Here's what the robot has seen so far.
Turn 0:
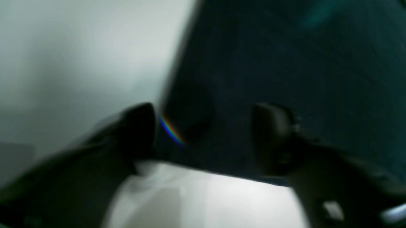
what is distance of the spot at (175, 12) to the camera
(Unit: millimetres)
126 millimeters
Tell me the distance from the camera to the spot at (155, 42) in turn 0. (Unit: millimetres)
120 millimeters
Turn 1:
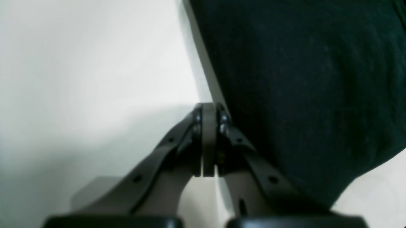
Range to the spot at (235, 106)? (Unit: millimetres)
125 millimeters
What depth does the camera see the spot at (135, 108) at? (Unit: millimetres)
117 millimeters
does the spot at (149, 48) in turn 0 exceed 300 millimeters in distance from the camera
no
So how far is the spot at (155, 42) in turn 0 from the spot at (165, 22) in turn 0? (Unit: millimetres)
17 millimeters
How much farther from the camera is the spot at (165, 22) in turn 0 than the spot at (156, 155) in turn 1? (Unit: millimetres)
49 millimeters
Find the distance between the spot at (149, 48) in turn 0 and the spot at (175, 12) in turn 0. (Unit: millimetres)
35 millimeters
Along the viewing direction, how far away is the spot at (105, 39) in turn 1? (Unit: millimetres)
116 millimeters
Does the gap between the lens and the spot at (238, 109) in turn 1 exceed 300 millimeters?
no
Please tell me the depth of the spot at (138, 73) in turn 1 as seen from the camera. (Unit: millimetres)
118 millimeters
